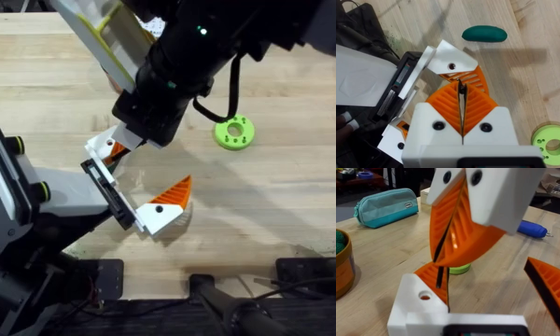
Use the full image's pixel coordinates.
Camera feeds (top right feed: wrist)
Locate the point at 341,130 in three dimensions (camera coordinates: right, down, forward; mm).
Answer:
(-816, 362, 1376)

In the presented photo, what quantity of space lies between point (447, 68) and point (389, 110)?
95 mm

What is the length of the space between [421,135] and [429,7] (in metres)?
0.34

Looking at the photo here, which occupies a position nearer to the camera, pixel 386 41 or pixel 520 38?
pixel 520 38

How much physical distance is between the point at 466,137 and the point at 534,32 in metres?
0.32

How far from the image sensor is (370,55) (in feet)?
0.65

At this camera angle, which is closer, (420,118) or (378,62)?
(420,118)

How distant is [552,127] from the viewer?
0.35 m

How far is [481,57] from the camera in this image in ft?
1.23

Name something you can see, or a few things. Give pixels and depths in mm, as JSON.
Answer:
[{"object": "green disc", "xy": [554, 144], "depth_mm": 372}]

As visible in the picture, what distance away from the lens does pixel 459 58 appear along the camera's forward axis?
20.5 centimetres

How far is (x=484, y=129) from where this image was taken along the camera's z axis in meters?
0.11

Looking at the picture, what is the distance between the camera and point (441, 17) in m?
0.38

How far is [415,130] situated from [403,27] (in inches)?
13.41

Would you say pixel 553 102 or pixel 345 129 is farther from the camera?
pixel 345 129

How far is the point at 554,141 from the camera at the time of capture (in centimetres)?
36.9

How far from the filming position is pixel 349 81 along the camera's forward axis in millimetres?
179

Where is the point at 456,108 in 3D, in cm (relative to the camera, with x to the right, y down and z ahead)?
(0.7, 2.0, 13.9)
